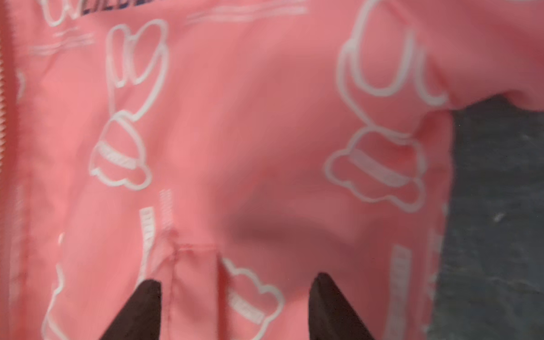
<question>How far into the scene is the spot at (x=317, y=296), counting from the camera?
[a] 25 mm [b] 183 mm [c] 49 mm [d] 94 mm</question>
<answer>[d]</answer>
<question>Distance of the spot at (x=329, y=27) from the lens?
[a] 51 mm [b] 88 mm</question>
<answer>[b]</answer>
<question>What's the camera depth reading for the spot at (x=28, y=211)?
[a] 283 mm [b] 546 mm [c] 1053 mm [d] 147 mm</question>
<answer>[d]</answer>
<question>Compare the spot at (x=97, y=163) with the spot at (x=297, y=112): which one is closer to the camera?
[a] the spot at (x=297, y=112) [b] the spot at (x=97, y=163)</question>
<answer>[a]</answer>
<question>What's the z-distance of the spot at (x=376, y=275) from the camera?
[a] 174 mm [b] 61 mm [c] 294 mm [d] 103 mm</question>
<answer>[d]</answer>
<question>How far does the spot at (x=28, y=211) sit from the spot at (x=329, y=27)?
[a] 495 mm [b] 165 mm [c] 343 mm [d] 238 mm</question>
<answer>[b]</answer>
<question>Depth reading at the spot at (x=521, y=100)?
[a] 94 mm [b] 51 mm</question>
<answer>[a]</answer>
